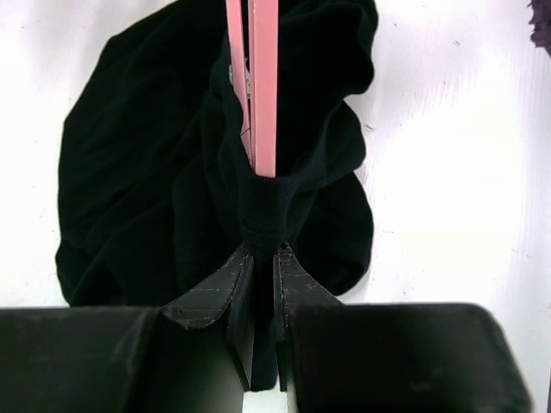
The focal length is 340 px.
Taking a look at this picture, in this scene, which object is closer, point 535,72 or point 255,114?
point 255,114

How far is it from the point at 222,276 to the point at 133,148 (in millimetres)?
222

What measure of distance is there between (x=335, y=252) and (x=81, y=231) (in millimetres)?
216

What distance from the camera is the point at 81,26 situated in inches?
13.52

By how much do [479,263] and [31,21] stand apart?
497 mm

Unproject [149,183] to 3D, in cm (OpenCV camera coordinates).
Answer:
(-10.4, -2.2, 27.2)

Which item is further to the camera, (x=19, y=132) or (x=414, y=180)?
(x=19, y=132)

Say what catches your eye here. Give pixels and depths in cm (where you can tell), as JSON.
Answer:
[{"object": "counter", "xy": [465, 172], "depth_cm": 30.0}, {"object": "shirt", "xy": [129, 172], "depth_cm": 28.1}, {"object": "hanger", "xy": [263, 86]}]

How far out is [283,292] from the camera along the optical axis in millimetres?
87

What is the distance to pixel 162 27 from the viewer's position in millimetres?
280

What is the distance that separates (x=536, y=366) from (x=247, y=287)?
30.0 cm

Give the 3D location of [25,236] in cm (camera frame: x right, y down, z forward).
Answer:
(-23.7, 2.3, 31.3)

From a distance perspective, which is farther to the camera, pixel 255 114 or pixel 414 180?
pixel 414 180

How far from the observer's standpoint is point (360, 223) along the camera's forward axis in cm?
26.1

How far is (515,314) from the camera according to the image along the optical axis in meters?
0.280

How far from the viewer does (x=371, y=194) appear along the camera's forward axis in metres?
0.302

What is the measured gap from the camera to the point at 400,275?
11.40 inches

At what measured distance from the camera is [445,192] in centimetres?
29.8
